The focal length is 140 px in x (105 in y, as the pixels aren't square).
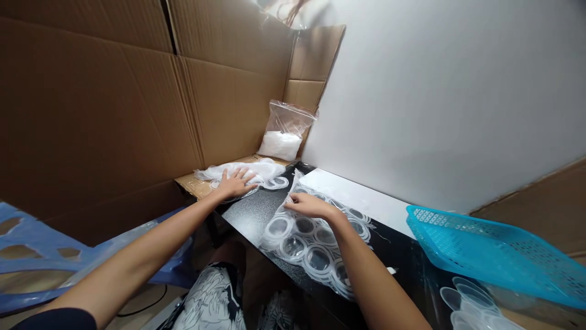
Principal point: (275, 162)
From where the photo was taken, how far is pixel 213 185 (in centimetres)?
48.7

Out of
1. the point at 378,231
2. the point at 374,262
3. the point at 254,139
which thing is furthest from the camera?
the point at 254,139

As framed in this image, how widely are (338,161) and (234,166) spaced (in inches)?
29.80

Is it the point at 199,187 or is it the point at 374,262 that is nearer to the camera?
the point at 374,262

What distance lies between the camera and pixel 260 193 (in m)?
0.492

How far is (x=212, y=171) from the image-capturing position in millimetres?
507

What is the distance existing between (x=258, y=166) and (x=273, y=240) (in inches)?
13.33

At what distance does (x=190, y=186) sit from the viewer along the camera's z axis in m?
0.470

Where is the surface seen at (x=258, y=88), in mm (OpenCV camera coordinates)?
(-62, -348, 509)

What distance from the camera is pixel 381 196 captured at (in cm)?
56.2

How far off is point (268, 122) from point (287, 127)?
3.83 inches

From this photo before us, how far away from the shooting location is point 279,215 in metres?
0.370

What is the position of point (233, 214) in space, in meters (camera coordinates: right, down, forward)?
(-0.120, 0.197, 0.405)

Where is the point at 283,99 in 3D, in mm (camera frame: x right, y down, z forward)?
(37, -366, 632)

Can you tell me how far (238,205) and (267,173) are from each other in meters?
0.187

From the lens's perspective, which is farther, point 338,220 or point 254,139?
point 254,139

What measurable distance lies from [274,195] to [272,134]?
1.156 ft

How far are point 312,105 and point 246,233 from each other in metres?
0.626

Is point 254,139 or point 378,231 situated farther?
point 254,139

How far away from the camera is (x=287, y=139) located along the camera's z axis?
0.635 meters

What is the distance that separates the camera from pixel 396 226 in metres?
0.434

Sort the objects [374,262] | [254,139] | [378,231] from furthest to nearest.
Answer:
1. [254,139]
2. [378,231]
3. [374,262]

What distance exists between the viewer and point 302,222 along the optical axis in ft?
1.320
